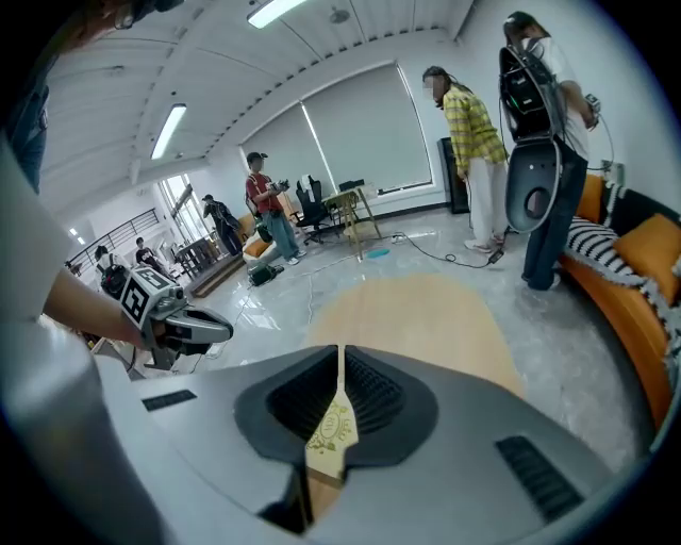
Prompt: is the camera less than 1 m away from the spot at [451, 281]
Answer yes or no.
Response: yes

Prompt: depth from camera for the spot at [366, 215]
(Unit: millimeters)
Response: Roughly 2940 mm.

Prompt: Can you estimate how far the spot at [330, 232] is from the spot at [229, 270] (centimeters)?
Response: That's roughly 235.9 cm.

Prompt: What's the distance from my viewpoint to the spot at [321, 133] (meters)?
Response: Depth: 2.446 m.

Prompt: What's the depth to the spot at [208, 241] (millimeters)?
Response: Somewhere near 3652 mm.

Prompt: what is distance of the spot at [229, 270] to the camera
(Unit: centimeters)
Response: Depth: 309.4 cm.

